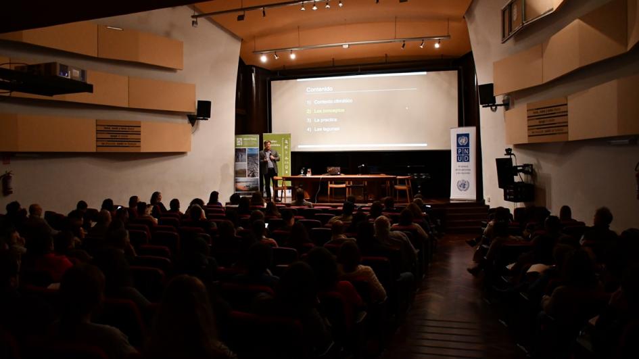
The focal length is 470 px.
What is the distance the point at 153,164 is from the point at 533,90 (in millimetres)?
7583

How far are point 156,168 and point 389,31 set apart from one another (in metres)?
6.56

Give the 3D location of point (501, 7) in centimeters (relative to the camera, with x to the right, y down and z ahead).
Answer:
(351, -333, 900)

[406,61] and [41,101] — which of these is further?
[406,61]

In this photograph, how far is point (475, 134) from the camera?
10453 millimetres

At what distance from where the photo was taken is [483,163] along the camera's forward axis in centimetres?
1044

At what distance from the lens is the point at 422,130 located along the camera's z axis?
41.6ft

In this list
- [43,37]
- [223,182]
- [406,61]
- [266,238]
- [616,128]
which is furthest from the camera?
[406,61]

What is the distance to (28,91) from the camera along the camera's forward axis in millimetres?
5270

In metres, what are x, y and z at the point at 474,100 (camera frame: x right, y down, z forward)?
(3.96, -2.02, 11.91)

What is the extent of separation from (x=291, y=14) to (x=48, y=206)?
6.40m

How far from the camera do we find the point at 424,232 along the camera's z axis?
5.84 meters

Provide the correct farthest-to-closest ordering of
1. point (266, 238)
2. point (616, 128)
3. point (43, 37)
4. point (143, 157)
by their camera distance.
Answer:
point (143, 157)
point (43, 37)
point (616, 128)
point (266, 238)

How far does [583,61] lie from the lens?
6266mm

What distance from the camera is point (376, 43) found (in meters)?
12.1

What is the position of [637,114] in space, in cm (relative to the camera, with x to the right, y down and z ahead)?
(351, -72, 513)

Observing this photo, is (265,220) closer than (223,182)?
Yes

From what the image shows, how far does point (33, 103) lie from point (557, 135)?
8.63 m

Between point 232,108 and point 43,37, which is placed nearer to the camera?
point 43,37

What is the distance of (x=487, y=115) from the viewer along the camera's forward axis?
10070 mm

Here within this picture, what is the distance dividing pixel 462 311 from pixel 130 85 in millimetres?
7671

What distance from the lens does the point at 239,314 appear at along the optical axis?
218 centimetres

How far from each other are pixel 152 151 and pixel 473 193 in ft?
23.2
